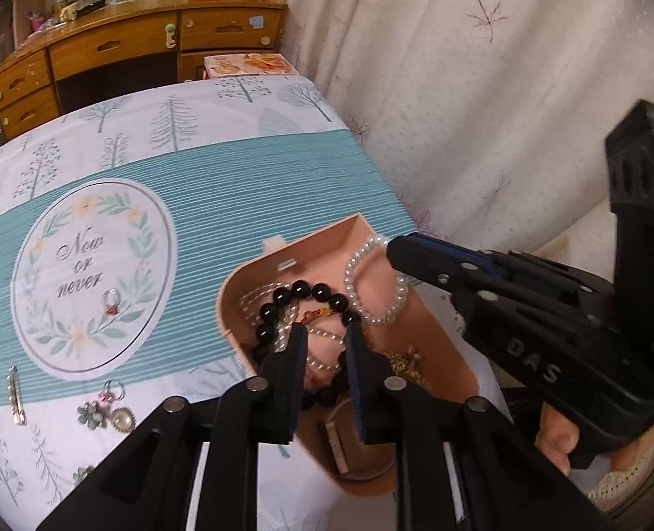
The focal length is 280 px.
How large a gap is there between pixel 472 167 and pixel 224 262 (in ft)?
1.20

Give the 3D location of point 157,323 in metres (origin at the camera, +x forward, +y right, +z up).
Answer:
(0.181, -0.131, -0.046)

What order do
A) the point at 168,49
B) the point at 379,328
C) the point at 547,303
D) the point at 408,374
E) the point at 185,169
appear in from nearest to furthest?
the point at 547,303 → the point at 408,374 → the point at 379,328 → the point at 185,169 → the point at 168,49

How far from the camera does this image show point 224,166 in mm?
271

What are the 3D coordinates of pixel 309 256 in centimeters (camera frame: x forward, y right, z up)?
(22.4, -1.4, 0.8)

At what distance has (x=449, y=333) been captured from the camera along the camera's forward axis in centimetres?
24.7

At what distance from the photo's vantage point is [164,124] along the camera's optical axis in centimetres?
28.0

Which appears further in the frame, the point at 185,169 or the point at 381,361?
the point at 185,169

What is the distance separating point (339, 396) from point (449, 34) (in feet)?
1.35

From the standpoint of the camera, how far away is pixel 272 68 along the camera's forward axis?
62.1 cm

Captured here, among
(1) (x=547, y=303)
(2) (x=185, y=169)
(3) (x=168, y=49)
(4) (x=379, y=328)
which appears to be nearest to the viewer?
(1) (x=547, y=303)

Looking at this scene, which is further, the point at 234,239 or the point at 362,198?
the point at 362,198

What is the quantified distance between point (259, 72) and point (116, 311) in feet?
2.27

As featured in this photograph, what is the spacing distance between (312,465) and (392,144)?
428 millimetres

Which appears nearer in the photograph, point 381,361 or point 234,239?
point 381,361

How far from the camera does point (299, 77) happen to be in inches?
16.50

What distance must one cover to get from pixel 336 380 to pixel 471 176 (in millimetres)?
358

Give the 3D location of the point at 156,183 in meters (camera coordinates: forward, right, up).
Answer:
(0.238, -0.177, 0.083)

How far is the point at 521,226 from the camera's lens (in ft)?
0.90

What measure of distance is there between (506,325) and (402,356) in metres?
0.15

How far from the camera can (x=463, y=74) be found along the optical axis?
0.26m

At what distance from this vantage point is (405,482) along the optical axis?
0.04 meters

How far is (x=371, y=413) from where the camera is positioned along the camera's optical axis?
7.2cm
